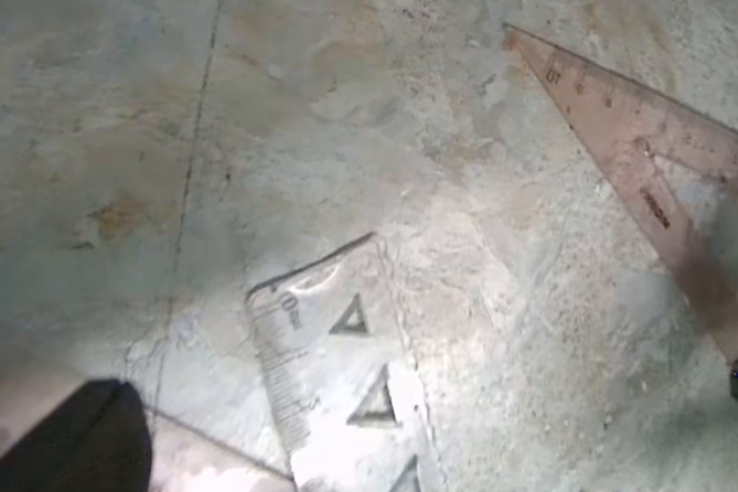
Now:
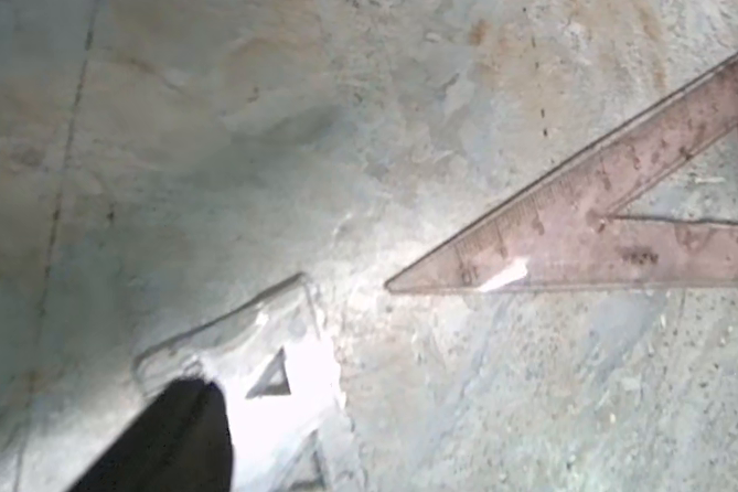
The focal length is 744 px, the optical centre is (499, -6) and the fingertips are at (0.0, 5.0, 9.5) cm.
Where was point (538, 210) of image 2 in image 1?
[566, 192]
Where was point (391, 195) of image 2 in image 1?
[442, 173]
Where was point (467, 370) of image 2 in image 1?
[511, 328]
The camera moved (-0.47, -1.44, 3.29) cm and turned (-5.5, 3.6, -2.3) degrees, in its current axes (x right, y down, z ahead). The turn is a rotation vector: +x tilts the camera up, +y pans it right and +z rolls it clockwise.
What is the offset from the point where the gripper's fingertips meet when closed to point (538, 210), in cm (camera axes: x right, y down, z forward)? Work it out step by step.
Match in image 1: (566, 192)
Lens distortion: small
With the camera's turn undone = (566, 192) rotated by (5.5, -3.6, 2.3) degrees = (512, 118)
Disparity in y = 118 - 210 = -92 px
Pixels from centre = 118 - (-6) = 124 px
Depth = (focal length * move down - pixels from centre * move ahead) / disparity = (744 * (-1.44) - 124 * 3.29) / (-92) = (-1071.36 - 407.96) / (-92) = -1479.32 / (-92) = 16.1 cm
Right of the camera ~ 0.9 cm
Down from the camera ~ 4.4 cm
From the fingertips = (right, down, depth) - fingertips = (0.9, 4.4, 16.1) - (0.0, 5.0, 9.5) = (0.9, -0.6, 6.6) cm
Would closing now pinch that exact spot? no
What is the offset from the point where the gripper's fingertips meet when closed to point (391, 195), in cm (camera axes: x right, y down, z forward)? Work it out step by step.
Match in image 1: (442, 173)
Lens distortion: small
With the camera's turn undone = (442, 173) rotated by (5.5, -3.6, 2.3) degrees = (390, 97)
Disparity in y = 97 - 195 = -98 px
Pixels from centre = 97 - (-6) = 103 px
Depth = (focal length * move down - pixels from centre * move ahead) / disparity = (744 * (-1.44) - 103 * 3.29) / (-98) = (-1071.36 - 338.87) / (-98) = -1410.23 / (-98) = 14.4 cm
Right of the camera ~ -2.1 cm
Down from the camera ~ 3.6 cm
From the fingertips = (right, down, depth) - fingertips = (-2.1, 3.6, 14.4) - (0.0, 5.0, 9.5) = (-2.1, -1.4, 4.9) cm
Would closing now pinch that exact spot? no
